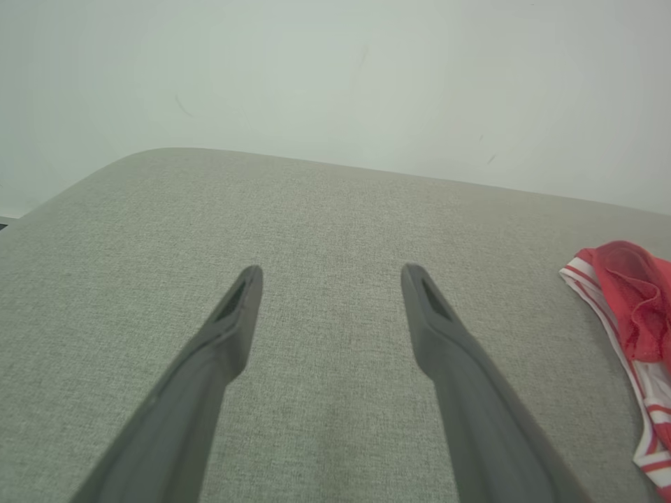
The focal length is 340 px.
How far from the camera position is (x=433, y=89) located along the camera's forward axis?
589mm

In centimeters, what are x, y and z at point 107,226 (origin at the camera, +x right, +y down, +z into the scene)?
(-20.4, -2.2, 29.5)

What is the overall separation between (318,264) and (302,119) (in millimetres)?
434

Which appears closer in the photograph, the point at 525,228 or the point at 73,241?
the point at 73,241

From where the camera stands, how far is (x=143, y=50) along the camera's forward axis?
568 millimetres

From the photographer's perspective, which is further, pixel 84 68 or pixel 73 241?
pixel 84 68

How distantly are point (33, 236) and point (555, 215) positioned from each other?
545mm

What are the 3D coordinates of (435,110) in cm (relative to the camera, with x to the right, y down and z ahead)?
(17.6, -24.8, 60.8)

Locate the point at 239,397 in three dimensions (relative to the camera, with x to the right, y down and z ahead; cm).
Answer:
(-5.3, 8.0, 18.1)

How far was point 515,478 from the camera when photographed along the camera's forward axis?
2.01 inches

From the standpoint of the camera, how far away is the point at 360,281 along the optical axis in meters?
0.260

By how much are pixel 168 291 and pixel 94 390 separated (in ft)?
0.254

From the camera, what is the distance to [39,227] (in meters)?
0.297

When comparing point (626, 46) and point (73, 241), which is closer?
point (73, 241)

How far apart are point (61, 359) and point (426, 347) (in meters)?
0.215

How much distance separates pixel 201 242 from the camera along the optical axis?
28.0cm

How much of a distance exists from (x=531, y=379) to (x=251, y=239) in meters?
0.230

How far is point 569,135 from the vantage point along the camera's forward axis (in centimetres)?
61.7

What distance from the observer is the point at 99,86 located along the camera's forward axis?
598 millimetres

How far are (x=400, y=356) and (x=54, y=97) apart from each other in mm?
778

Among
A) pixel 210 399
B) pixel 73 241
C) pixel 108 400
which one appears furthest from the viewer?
pixel 73 241

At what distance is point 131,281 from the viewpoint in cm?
24.0

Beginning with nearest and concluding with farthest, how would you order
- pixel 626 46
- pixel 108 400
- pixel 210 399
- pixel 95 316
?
pixel 210 399, pixel 108 400, pixel 95 316, pixel 626 46
